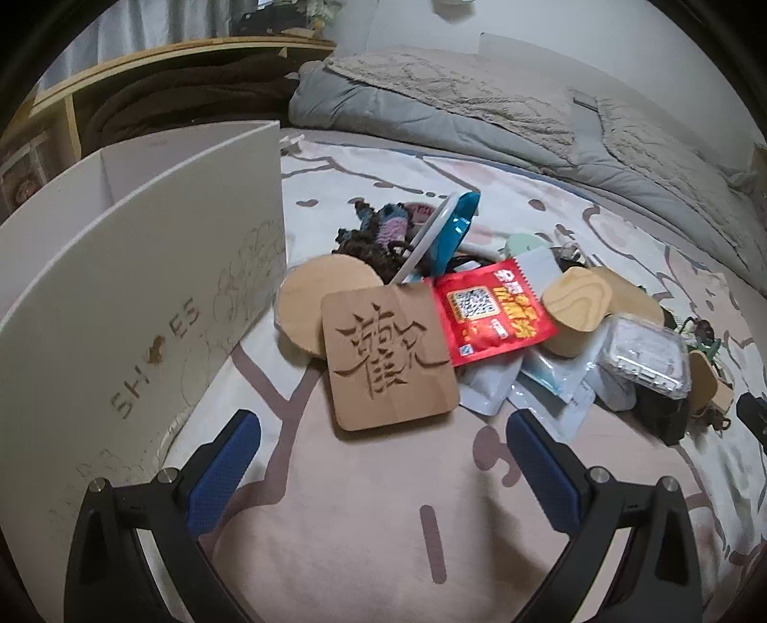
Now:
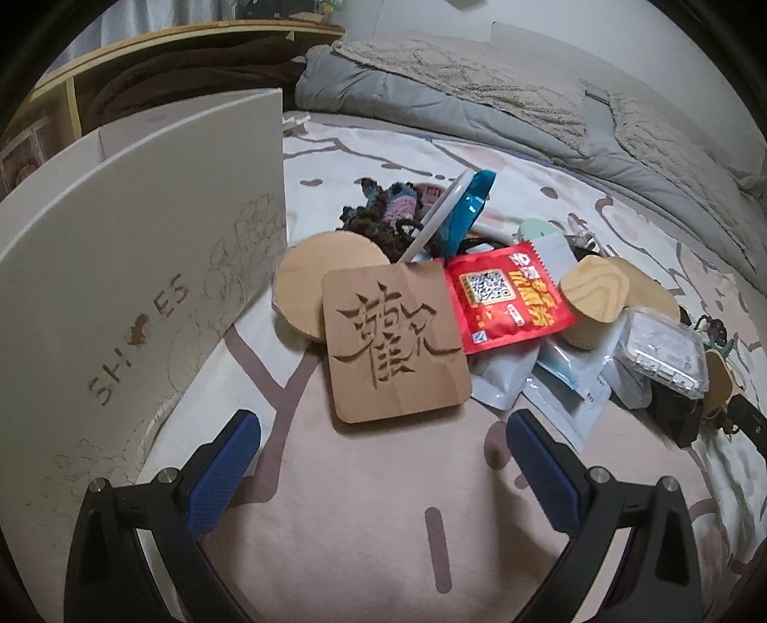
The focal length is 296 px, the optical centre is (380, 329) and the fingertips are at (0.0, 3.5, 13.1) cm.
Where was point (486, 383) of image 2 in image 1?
[473, 392]
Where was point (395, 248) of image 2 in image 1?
[387, 269]
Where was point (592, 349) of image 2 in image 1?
[574, 357]
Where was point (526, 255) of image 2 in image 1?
[510, 271]
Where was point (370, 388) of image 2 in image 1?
[367, 399]
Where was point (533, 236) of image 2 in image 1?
[518, 251]
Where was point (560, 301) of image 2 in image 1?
[541, 313]
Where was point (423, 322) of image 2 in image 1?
[414, 338]
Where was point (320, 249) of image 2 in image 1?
[319, 272]
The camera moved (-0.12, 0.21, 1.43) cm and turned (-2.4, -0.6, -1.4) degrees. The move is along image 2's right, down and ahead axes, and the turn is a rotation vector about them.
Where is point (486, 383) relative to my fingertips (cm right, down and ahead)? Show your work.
In image 1: (473, 392)
Lens distortion: small
Corrected for the turn = (473, 392) rotated by (2.4, 0.6, 1.4) degrees = (474, 382)
Shift in x = 474 − 486 = -12 px
Pixels from centre = 474 − 380 = 94 px
Depth = (focal length × move right − pixels from centre × move ahead) ÷ shift = (296 × (-0.12) − 94 × 1.43) ÷ (-12) = (-35.52 − 134.42) ÷ (-12) = -169.94 ÷ (-12) = 14.2 cm
Right of the camera ≈ 5.4 cm
Down from the camera ≈ 2.8 cm
From the fingertips = (right, down, depth) − fingertips = (5.4, 2.8, 14.2) − (0.0, 3.5, 13.1) = (5.4, -0.7, 1.1) cm
Between the fingers? no
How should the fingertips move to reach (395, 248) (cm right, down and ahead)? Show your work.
In image 1: (387, 269)
Lens distortion: small
Corrected for the turn = (387, 269) rotated by (2.4, 0.6, 1.4) degrees = (392, 256)
Shift in y = 256 − 248 = 8 px, too small to triangulate
Estimated depth ≈ 17.3 cm
Right of the camera = (x − centre x) × depth ÷ focal length = (395 − 380) × 17.3 ÷ 296 = 0.9 cm
Down from the camera = (y − centre y) × depth ÷ focal length = (248 − 329) × 17.3 ÷ 296 = -4.7 cm
From the fingertips = (right, down, depth) − fingertips = (0.9, -4.7, 17.3) − (0.0, 3.5, 13.1) = (0.9, -8.2, 4.2) cm
Between the fingers? no
